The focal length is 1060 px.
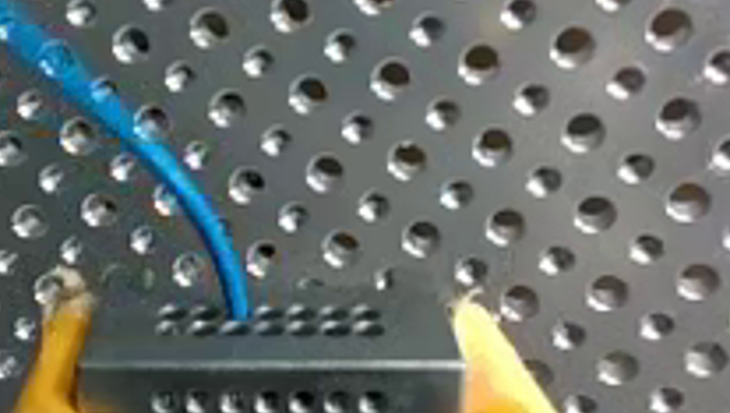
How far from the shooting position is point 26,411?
112 millimetres

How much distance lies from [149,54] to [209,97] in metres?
0.018

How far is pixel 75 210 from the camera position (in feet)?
0.879

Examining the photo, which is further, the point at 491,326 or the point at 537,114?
the point at 537,114

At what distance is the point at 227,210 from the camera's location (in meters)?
0.264

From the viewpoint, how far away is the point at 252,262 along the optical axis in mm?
270

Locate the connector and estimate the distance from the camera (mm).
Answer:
[269, 351], 111 mm

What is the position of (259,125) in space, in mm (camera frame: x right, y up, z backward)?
(-26, 20, -255)

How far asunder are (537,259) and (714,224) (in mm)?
40

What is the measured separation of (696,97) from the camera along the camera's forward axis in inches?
9.59

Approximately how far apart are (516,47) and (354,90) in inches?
1.49

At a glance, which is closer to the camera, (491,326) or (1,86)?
(491,326)

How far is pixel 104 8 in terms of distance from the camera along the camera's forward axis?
24.9cm

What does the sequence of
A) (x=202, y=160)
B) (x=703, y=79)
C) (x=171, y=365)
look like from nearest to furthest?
(x=171, y=365) → (x=703, y=79) → (x=202, y=160)

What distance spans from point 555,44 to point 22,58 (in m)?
0.127

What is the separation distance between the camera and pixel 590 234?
25.7cm

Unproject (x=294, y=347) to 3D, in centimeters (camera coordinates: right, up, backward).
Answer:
(-0.7, -1.5, -11.2)

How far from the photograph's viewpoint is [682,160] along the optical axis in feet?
0.816
